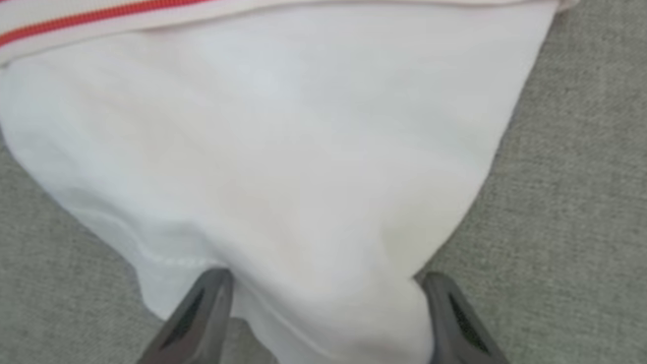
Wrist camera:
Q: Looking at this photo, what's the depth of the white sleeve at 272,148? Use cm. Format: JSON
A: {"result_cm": 11.6}
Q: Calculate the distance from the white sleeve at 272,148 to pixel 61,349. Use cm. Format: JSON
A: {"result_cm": 8.6}
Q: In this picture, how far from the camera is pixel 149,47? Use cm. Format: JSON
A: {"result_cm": 13.2}
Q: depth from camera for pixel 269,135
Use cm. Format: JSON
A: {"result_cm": 11.9}
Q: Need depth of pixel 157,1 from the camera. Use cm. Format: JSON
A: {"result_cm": 13.2}
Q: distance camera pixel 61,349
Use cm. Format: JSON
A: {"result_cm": 13.4}
